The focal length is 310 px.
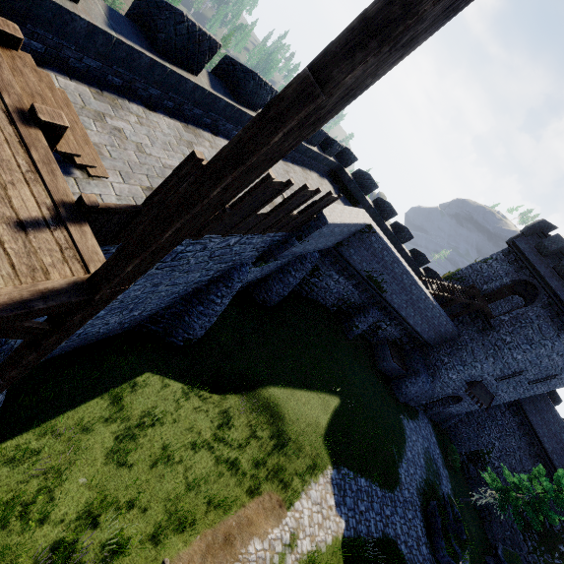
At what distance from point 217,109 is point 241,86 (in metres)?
1.08

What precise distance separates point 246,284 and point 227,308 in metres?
2.04

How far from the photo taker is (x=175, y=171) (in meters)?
4.20

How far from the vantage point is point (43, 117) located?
383 centimetres

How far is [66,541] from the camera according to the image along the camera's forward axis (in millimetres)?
7683

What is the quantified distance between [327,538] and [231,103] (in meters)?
16.8

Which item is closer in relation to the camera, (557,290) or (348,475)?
(348,475)

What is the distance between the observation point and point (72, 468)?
29.2ft

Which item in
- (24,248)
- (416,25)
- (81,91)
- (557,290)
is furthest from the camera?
(557,290)

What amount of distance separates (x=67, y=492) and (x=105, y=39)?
35.4ft

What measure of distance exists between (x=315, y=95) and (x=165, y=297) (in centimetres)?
1040

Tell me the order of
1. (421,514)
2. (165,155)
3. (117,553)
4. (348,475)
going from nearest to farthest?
(165,155)
(117,553)
(348,475)
(421,514)

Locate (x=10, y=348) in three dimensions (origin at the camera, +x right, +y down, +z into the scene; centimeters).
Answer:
(-534, 131, 607)

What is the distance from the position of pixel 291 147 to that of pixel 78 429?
36.7 ft

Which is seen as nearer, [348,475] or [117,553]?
[117,553]

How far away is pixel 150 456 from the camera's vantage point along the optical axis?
10.5 metres

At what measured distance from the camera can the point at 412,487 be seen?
21719 millimetres

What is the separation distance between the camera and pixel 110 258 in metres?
3.19

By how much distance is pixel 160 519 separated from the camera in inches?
377

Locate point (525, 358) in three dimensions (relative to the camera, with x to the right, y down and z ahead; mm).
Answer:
(19021, 5995, 25099)

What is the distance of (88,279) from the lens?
3.40 metres

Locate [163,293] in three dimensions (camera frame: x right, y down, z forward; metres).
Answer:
(-4.00, 0.39, 10.56)

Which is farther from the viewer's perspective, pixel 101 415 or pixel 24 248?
pixel 101 415
